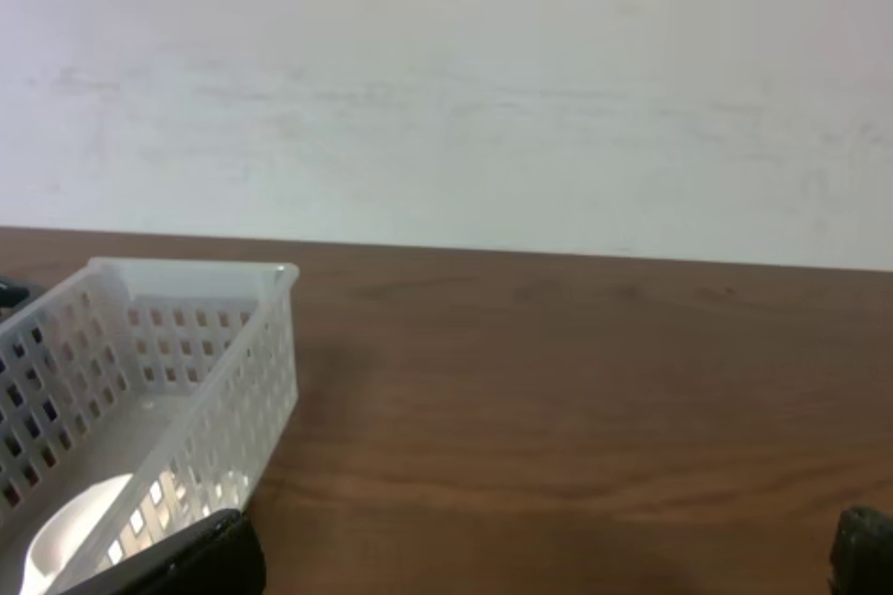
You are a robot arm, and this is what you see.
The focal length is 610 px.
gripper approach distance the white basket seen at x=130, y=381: 26.2 cm
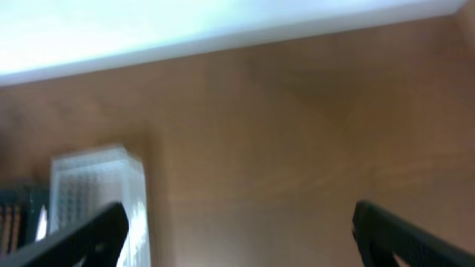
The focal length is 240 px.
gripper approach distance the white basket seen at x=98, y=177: 29.0 cm
